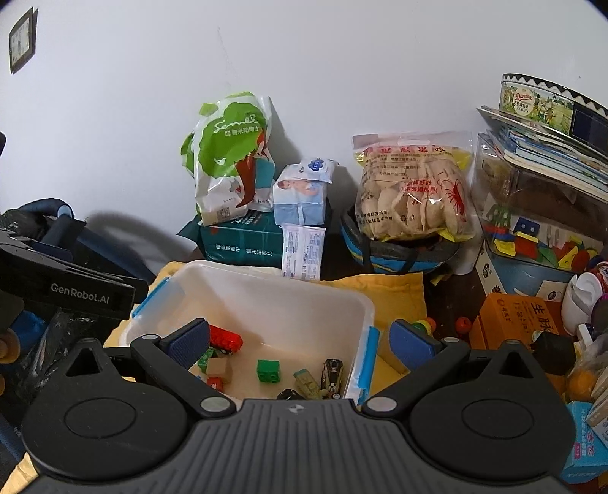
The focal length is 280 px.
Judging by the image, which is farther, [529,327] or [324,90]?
[324,90]

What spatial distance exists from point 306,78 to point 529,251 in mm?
578

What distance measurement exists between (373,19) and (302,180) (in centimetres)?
40.3

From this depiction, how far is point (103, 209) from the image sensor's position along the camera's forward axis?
3.065 ft

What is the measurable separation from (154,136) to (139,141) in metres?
0.07

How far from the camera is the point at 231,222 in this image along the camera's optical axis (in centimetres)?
60.3

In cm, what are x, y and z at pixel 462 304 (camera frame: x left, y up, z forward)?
(-33.9, -10.5, 51.8)

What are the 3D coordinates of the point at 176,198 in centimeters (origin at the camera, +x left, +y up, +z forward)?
(39.1, 18.0, 82.4)

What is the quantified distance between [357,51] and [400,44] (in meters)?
0.10

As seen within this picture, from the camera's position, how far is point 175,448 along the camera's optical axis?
0.04 m

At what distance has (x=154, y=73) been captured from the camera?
592mm

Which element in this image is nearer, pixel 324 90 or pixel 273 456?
pixel 273 456

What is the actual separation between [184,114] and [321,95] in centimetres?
37.4

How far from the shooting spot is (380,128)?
58.1 centimetres

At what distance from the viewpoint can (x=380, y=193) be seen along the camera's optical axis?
0.51m

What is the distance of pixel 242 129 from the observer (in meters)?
0.55

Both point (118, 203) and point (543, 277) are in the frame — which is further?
point (118, 203)

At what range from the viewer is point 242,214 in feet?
2.00

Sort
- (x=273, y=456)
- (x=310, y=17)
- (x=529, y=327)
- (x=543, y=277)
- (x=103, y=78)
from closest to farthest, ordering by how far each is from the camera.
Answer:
(x=273, y=456) < (x=529, y=327) < (x=543, y=277) < (x=310, y=17) < (x=103, y=78)

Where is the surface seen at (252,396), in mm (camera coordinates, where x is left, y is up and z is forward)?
(70, -205, 369)

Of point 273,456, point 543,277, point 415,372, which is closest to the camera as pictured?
point 273,456

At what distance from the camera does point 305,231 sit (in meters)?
0.54

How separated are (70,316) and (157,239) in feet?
1.45
